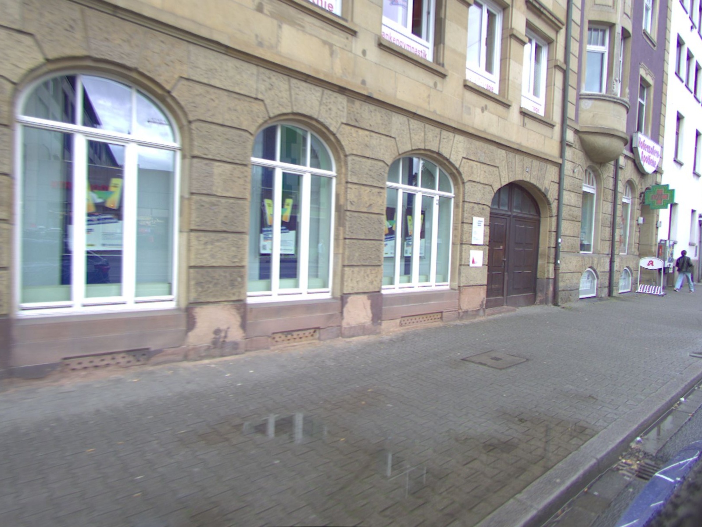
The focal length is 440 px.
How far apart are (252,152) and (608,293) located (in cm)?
1266

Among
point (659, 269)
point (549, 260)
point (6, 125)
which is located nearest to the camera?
point (6, 125)

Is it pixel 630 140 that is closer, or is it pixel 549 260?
pixel 549 260

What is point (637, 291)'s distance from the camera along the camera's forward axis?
15.3 m

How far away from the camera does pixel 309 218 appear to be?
653 cm

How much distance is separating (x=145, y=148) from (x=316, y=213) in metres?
2.62

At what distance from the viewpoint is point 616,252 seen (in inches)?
547

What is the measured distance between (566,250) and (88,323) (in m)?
11.2

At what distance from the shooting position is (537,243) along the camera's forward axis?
11.1m

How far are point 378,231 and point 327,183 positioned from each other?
1030 millimetres

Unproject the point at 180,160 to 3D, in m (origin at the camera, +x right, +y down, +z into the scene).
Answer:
(-1.89, -1.11, 4.70)

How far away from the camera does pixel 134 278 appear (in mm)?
4809

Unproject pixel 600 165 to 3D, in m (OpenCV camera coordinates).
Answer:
(7.15, -2.72, 13.06)

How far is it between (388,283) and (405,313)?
1.80 ft

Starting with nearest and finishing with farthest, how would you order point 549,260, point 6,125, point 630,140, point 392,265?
point 6,125 → point 392,265 → point 549,260 → point 630,140

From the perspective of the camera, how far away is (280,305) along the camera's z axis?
5.49 m

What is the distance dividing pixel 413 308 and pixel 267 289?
2.78m

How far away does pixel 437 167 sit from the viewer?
8087 millimetres

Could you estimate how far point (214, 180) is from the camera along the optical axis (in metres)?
4.78

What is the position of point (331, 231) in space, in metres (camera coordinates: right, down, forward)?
(-0.29, -0.44, 6.30)

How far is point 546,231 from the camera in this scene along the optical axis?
11.2 meters

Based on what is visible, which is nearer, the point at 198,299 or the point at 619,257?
the point at 198,299

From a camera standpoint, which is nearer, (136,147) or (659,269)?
(136,147)
